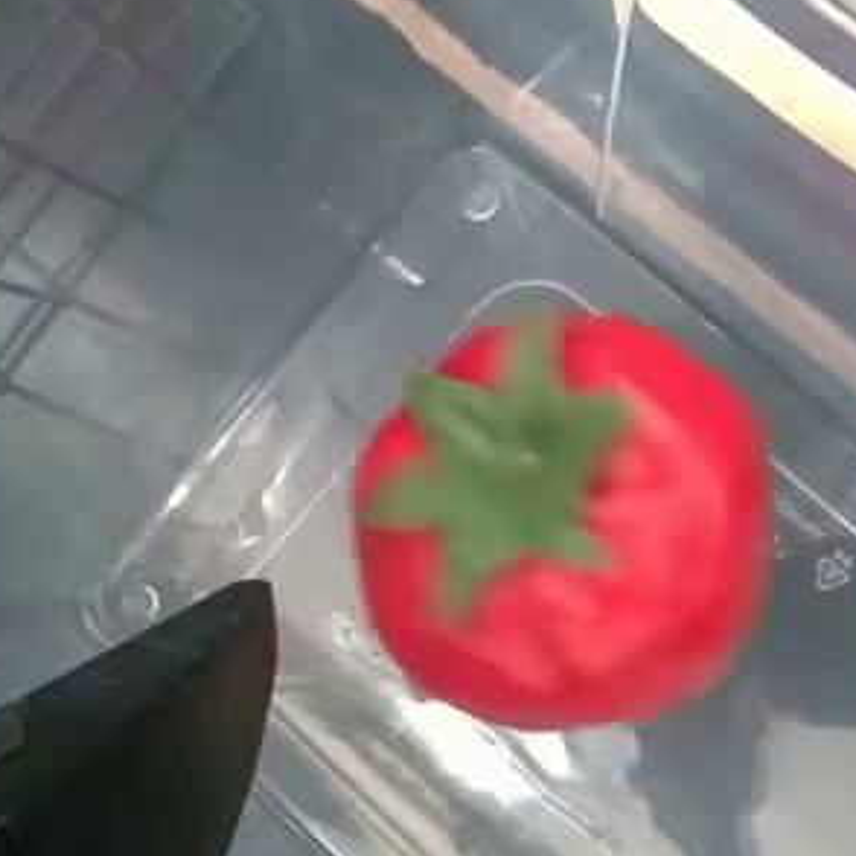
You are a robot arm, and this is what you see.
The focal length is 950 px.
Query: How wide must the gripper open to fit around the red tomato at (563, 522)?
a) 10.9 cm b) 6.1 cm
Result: b
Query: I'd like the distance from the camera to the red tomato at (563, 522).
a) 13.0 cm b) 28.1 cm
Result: a
